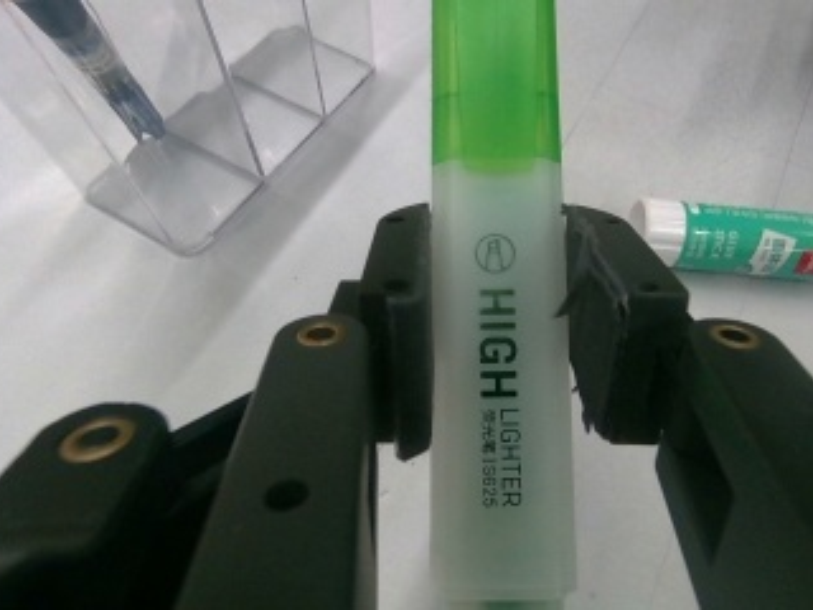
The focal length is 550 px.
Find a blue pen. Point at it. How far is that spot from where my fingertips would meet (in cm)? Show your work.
Where the fingertips would meet: at (484, 281), depth ≈ 10.8 cm
Blue pen: at (120, 90), depth ≈ 14.7 cm
Ahead = object depth - fingertip depth = 14.7 - 10.8 = 3.9 cm
Right of the fingertips ≈ -9.6 cm
Down from the fingertips ≈ -5.3 cm
Total distance = √(ahead² + right² + down²) = √(3.9² + (-9.6)² + (-5.3)²) = 11.6 cm
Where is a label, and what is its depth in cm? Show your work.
Location: (743, 240)
Edges: (756, 273), (762, 210)
Size in pixels = √((762 - 756)² + (273 - 210)²) = 63 px
Actual size ≈ 2.3 cm
Distance = focal length × actual size / size in pixels = 550 × 2.3 / 63 = 20.1 cm
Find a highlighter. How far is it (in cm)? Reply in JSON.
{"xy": [501, 527], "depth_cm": 8.3}
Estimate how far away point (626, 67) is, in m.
0.271
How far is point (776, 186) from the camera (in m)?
0.239
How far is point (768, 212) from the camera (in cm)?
19.9
